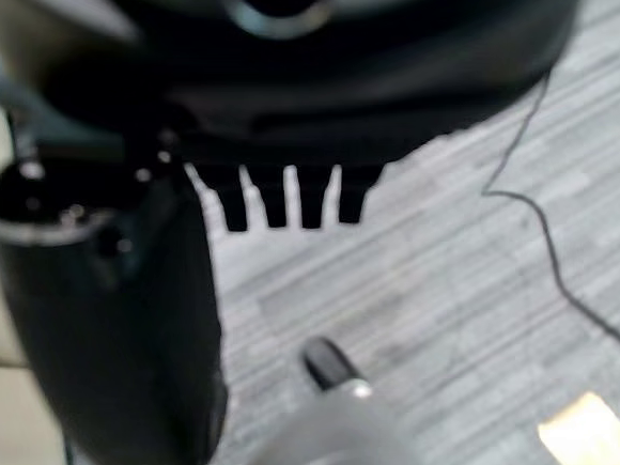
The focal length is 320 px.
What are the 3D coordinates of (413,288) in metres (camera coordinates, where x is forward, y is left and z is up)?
(0.632, -0.201, -0.108)

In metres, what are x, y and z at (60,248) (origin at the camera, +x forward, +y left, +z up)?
(0.062, 0.048, -0.003)

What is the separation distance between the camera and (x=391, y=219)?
70.0 centimetres

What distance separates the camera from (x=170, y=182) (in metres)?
0.074

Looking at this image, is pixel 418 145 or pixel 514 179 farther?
pixel 514 179

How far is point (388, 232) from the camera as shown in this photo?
687 millimetres

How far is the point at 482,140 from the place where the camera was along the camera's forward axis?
0.762 metres

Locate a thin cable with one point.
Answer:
[545, 234]

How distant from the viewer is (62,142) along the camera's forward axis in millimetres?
63

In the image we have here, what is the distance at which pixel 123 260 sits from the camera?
2.67 inches

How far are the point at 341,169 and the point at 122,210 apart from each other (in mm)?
63

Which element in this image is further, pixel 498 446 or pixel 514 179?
pixel 514 179

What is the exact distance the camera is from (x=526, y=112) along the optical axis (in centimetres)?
78.0

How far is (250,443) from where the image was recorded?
0.542 metres

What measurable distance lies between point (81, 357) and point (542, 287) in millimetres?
733

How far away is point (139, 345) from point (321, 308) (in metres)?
0.568

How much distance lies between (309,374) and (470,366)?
11.23 inches

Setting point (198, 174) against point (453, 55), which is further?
point (198, 174)
